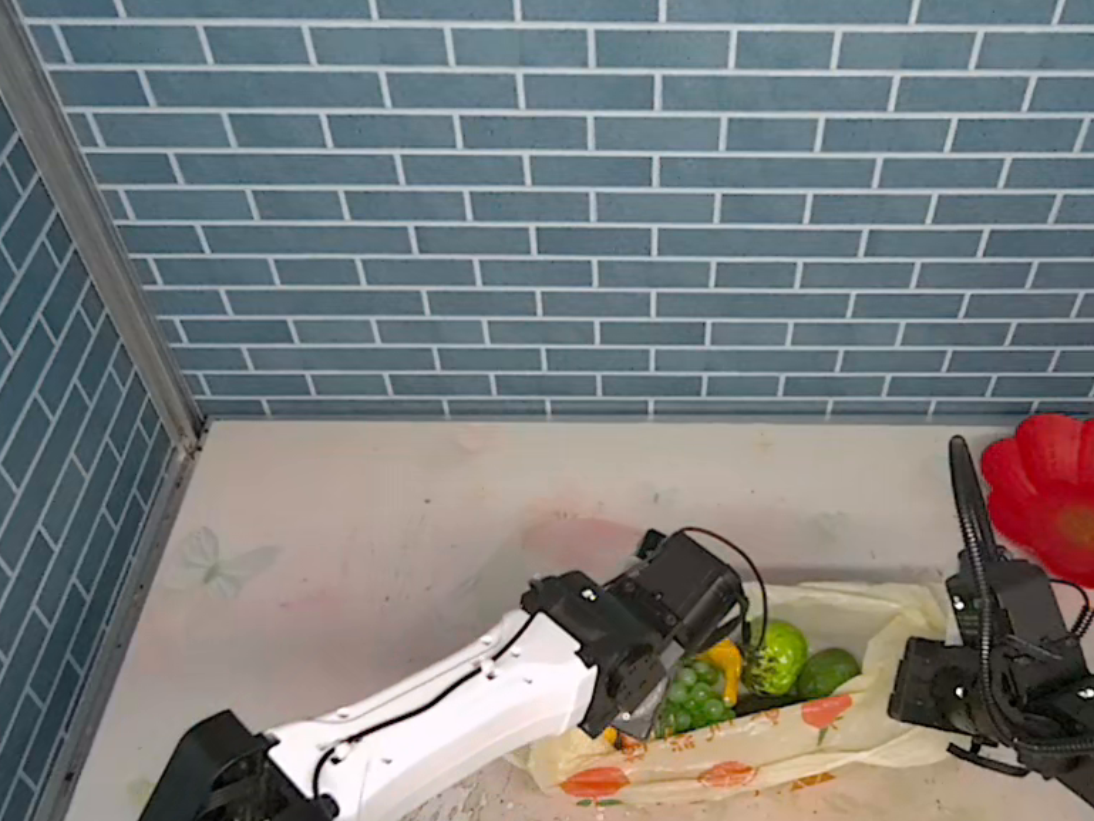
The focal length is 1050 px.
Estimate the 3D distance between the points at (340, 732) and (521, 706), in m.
0.097
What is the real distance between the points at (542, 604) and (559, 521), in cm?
52.8
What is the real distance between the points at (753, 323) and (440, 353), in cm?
35.8
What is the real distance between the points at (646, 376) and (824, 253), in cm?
25.4
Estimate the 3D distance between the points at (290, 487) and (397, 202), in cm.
34.4
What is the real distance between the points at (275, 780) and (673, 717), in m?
0.492
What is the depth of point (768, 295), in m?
1.133
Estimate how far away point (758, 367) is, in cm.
121.9
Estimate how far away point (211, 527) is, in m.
1.139
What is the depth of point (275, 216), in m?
1.059
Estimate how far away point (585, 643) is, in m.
0.596
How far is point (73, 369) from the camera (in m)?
1.045
